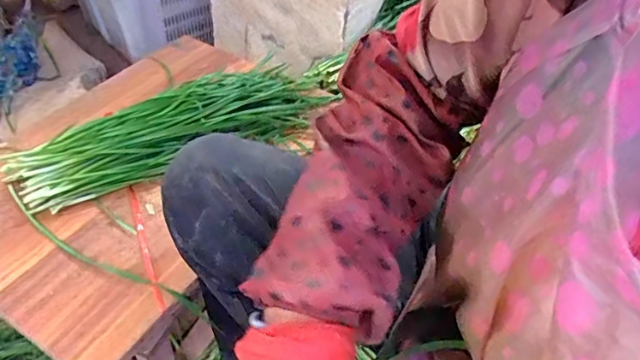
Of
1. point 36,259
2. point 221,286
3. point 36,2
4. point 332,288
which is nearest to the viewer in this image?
point 332,288

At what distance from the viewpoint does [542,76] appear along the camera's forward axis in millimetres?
228

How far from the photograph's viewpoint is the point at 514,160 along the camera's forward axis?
24.6 cm

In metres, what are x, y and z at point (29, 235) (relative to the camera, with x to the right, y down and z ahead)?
(-0.353, 0.068, 0.577)

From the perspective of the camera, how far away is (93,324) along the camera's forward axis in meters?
0.501

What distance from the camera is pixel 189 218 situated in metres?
0.458

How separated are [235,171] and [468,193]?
0.236m

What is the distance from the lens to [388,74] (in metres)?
0.323

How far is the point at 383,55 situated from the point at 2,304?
48.4cm

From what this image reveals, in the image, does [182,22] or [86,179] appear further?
[182,22]

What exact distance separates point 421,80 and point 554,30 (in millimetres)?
114

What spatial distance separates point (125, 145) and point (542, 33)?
1.779 ft

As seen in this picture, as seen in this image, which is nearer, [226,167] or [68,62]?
[226,167]

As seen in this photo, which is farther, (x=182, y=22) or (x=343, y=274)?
(x=182, y=22)

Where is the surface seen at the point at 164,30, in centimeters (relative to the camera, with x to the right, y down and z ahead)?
(-41.1, -39.5, 124.9)

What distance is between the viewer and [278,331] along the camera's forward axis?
257 millimetres

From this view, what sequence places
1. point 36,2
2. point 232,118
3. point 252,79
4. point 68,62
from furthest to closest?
1. point 36,2
2. point 68,62
3. point 252,79
4. point 232,118

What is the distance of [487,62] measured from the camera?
29.5 cm

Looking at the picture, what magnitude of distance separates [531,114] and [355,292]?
4.99 inches

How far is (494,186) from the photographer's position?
0.260 meters

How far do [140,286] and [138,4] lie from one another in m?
0.854

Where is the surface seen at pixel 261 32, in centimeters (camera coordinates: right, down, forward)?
(-13.5, -33.9, 108.9)

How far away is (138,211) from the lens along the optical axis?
611 millimetres
